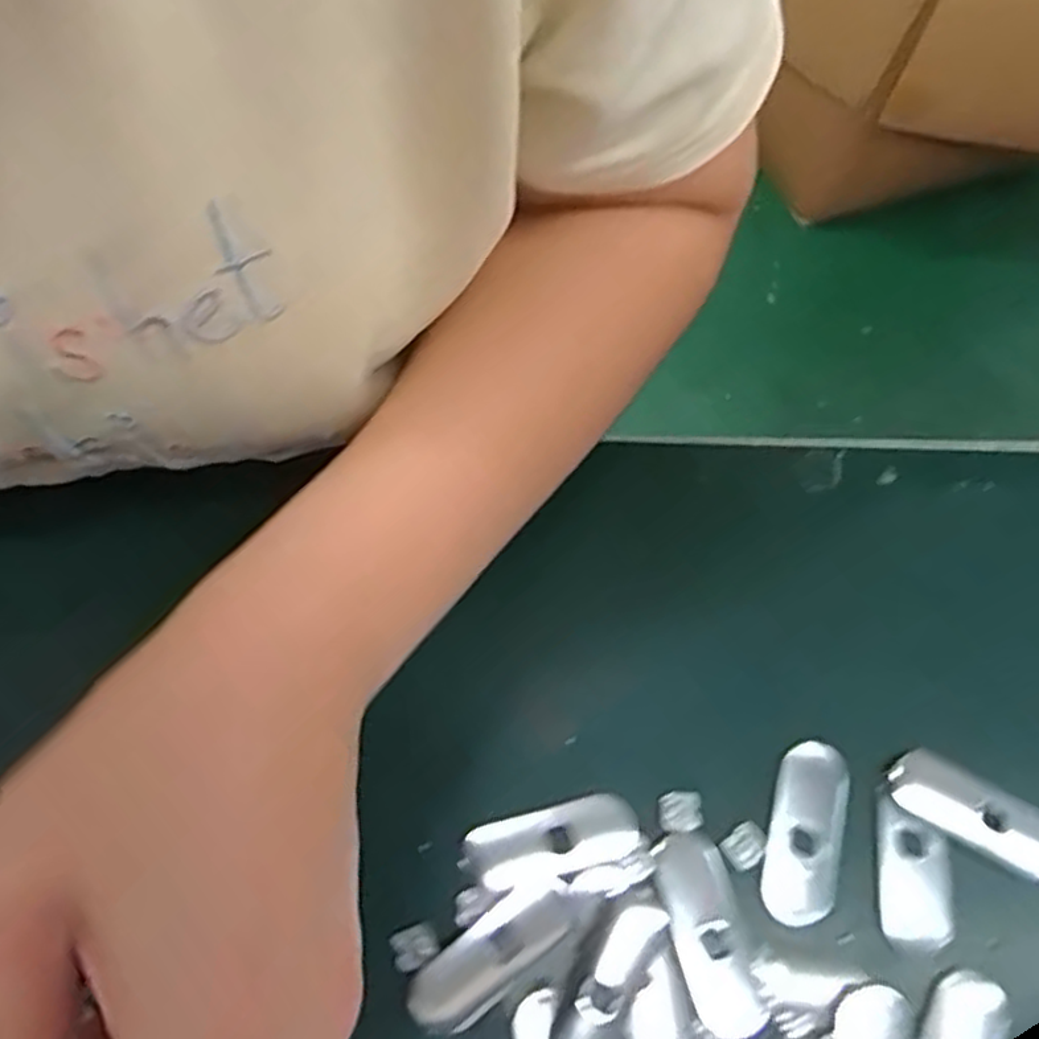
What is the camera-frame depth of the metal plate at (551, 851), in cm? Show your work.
Edges: (461, 868), (636, 819)
Real span across the view ≈ 5.4 cm
Span in the image = √((636 - 461)² + (868 - 819)²) = 182 px
Focal length ≈ 850 px
Depth = focal length × real span / span in the image = 850 × 5.4 / 182 = 25.2 cm
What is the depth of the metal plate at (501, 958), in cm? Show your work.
Edges: (417, 1025), (563, 891)
Real span across the view ≈ 5.6 cm
Span in the image = √((563 - 417)² + (1025 - 891)²) = 198 px
Depth = focal length × real span / span in the image = 850 × 5.6 / 198 = 24.0 cm
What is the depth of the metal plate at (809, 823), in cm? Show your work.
Edges: (816, 741), (791, 928)
Real span across the view ≈ 5.7 cm
Span in the image = √((816 - 791)² + (928 - 741)²) = 189 px
Depth = focal length × real span / span in the image = 850 × 5.7 / 189 = 25.6 cm
